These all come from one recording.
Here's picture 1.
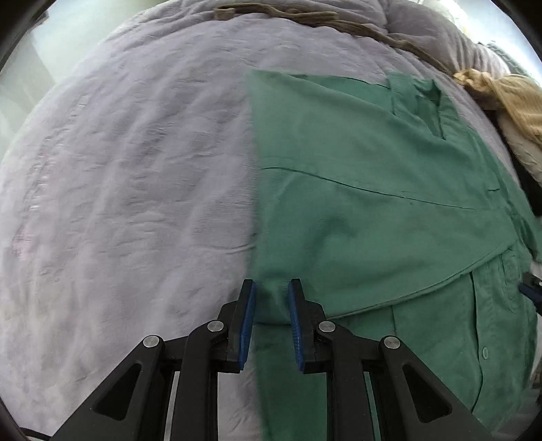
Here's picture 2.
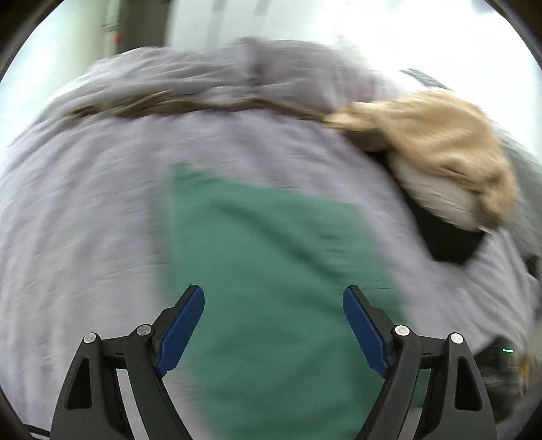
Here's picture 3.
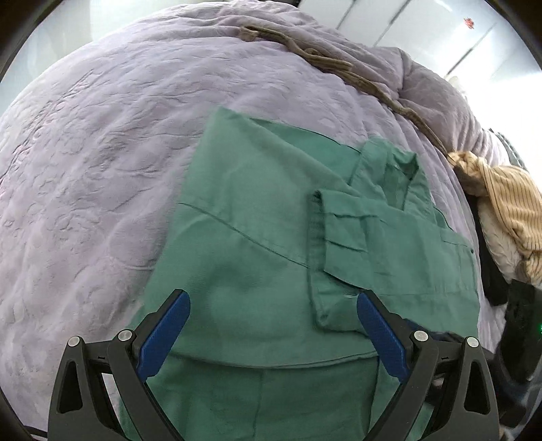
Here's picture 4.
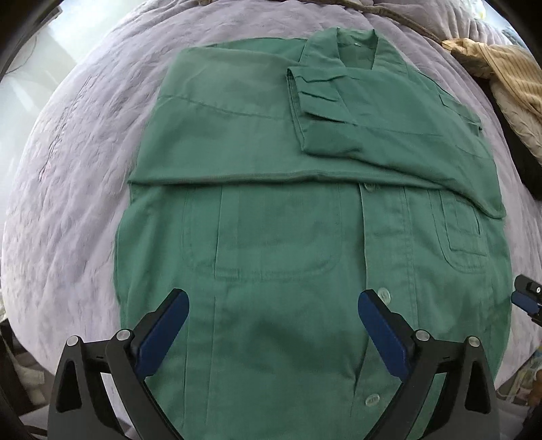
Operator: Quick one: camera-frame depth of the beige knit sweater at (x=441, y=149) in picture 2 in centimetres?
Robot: 28.5 cm
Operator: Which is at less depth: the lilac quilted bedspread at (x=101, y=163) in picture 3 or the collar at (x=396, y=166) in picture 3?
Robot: The lilac quilted bedspread
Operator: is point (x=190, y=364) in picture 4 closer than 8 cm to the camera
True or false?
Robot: False
